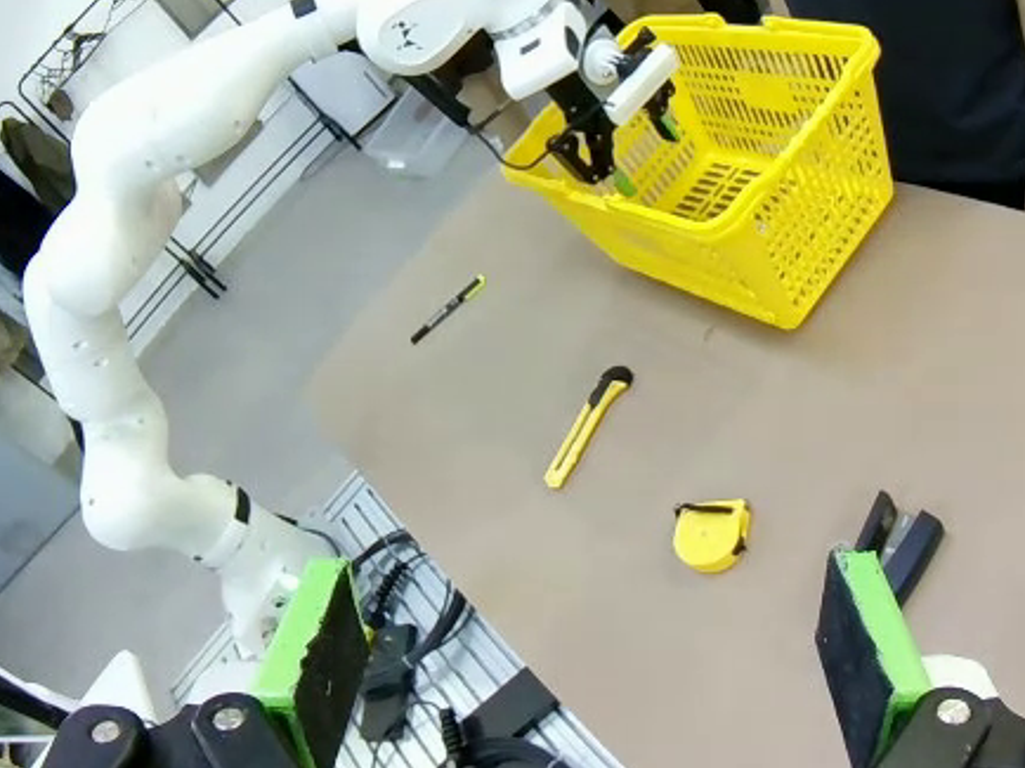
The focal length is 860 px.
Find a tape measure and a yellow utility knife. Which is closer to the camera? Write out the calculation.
Tape measure: at (709, 528), depth ≈ 68.2 cm
Yellow utility knife: at (610, 386), depth ≈ 86.8 cm
Depths: 68.2 < 86.8
Answer: tape measure
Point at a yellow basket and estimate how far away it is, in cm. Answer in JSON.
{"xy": [752, 209], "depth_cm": 65.0}
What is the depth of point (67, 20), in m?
3.580
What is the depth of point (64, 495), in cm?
355.0
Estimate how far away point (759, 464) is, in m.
0.723
